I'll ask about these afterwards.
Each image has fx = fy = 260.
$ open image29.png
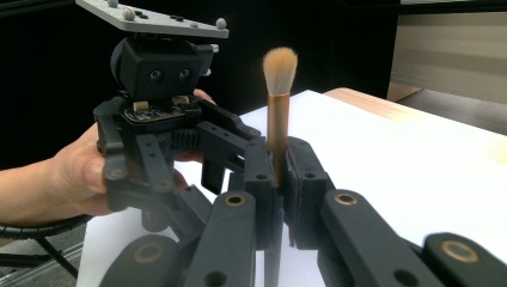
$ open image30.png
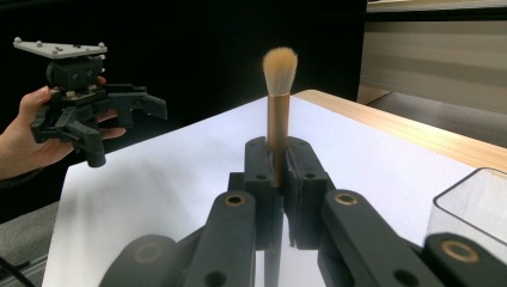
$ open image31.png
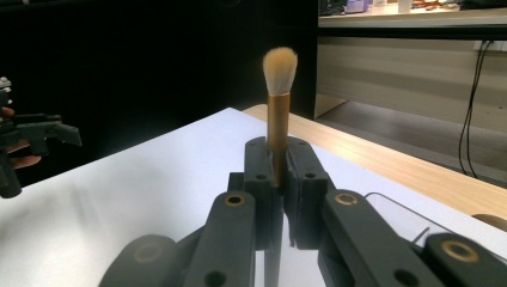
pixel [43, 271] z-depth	31cm.
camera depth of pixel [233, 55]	138cm.
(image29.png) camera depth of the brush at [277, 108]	9cm.
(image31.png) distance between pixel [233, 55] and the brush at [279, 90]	137cm.
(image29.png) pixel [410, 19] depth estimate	142cm.
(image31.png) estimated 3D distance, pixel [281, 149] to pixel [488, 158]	160cm.
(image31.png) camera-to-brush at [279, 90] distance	9cm.
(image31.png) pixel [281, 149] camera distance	10cm.
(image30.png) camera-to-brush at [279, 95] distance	9cm.
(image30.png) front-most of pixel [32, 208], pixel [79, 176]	Pixel [79, 176].
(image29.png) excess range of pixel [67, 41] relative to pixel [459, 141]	34cm.
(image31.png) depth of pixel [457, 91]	119cm.
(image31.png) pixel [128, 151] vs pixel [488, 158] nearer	Pixel [128, 151].
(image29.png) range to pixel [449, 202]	28cm.
